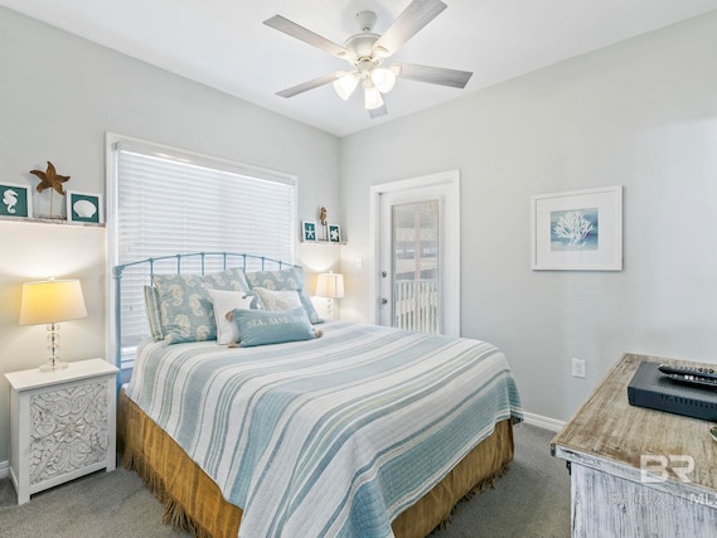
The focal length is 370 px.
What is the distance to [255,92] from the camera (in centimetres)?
325

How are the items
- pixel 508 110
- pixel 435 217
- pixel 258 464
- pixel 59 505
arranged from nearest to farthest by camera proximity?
pixel 258 464 → pixel 59 505 → pixel 508 110 → pixel 435 217

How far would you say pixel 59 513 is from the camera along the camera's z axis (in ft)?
6.12

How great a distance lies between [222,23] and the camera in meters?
2.34

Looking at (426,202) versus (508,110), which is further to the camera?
(426,202)

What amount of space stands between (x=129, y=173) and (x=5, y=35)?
0.94m

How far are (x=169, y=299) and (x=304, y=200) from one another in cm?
190

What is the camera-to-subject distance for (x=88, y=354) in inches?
98.5

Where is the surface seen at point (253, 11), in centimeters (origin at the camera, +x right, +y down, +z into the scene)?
(-62, -153, 222)

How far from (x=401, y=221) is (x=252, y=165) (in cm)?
155

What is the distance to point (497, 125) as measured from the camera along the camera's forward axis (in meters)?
3.06

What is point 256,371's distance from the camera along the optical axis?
5.69 feet

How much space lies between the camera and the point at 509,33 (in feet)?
7.88

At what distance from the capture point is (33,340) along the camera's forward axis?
2.30 meters

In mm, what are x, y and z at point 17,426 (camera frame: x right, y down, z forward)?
(-1785, 824, 1966)

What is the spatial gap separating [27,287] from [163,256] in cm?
89

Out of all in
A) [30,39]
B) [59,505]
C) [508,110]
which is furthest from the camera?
[508,110]

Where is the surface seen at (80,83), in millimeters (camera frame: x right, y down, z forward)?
(-1840, -1224, 2482)

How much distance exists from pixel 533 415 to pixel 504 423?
921mm

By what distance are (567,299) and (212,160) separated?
3021 millimetres

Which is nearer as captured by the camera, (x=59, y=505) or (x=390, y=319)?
(x=59, y=505)

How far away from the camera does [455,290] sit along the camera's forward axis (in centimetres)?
334

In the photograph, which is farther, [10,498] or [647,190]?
[647,190]
